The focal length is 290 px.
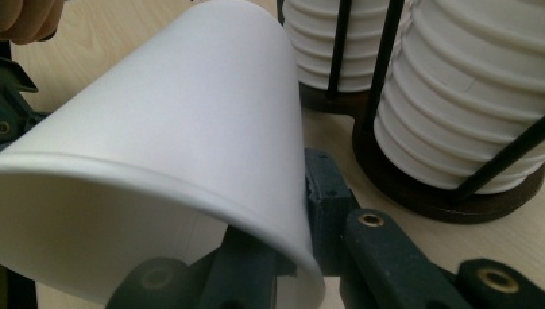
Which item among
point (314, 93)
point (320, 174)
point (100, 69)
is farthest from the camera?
point (100, 69)

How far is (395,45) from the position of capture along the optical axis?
0.496 feet

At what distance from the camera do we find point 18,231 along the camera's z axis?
8.0 cm

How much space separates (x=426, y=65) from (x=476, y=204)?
0.082 m

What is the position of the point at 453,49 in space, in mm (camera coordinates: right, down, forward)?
(70, -41, 113)

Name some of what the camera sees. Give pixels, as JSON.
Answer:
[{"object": "cup", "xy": [173, 128]}]

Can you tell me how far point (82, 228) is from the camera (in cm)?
9.9

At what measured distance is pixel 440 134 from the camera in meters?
0.135

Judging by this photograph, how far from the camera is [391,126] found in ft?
0.528

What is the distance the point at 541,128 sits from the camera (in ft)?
0.350

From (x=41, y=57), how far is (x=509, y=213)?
0.405 meters

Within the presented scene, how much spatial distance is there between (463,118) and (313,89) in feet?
0.367

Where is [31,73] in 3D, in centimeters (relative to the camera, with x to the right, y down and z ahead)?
(-22.6, -7.6, 27.1)

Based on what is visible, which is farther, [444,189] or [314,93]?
[314,93]

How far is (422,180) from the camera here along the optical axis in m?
0.157

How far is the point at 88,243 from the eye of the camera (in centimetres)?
10.0

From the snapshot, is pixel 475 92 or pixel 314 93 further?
pixel 314 93
